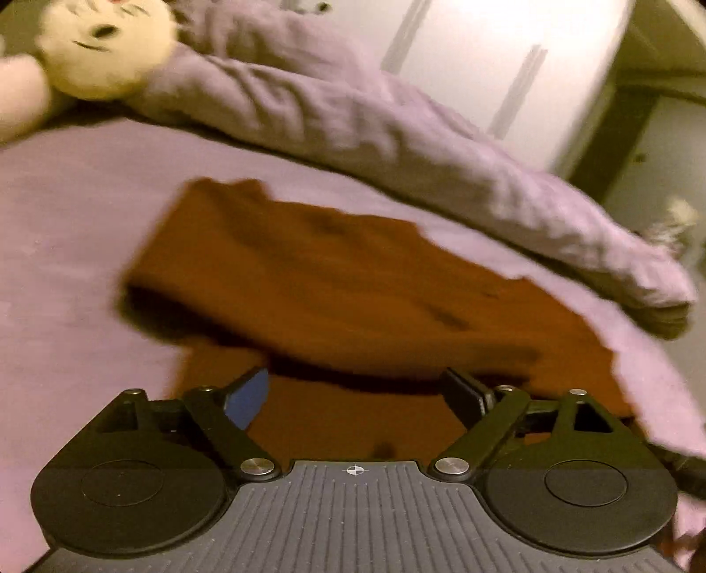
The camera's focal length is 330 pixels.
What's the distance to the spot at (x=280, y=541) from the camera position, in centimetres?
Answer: 4.1cm
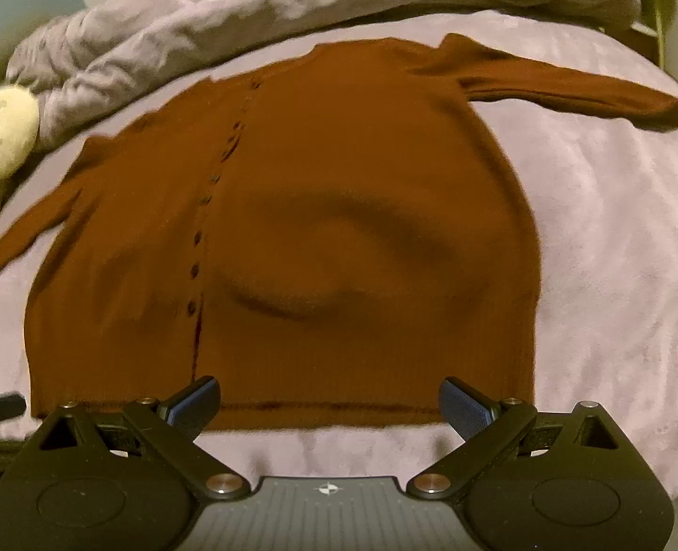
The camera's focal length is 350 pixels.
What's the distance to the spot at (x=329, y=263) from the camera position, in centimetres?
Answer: 21.8cm
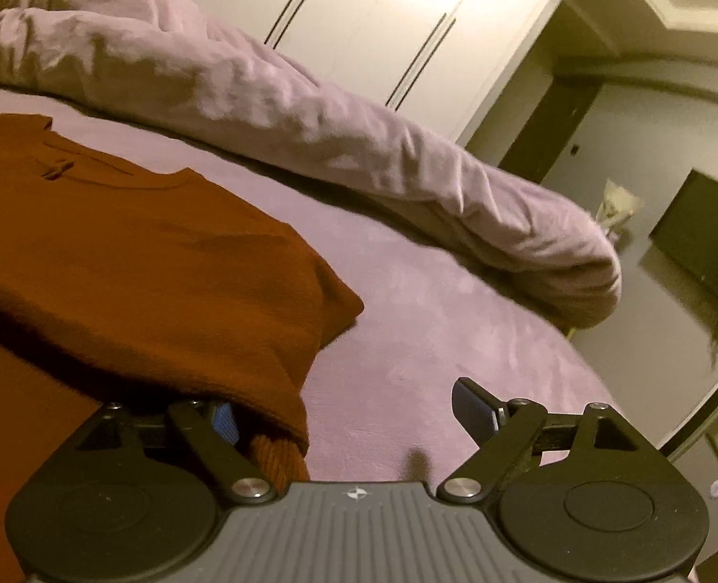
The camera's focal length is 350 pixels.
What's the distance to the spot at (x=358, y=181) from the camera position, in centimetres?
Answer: 44.9cm
